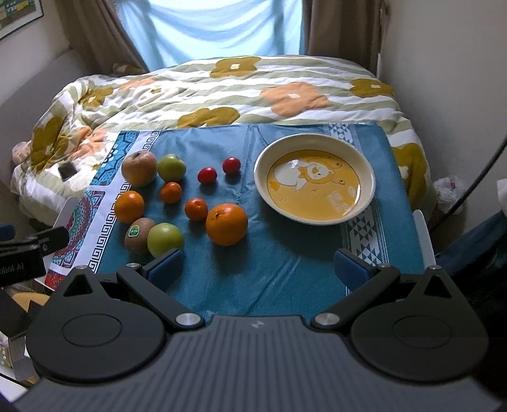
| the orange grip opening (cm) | 5.9 |
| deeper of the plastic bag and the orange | plastic bag |
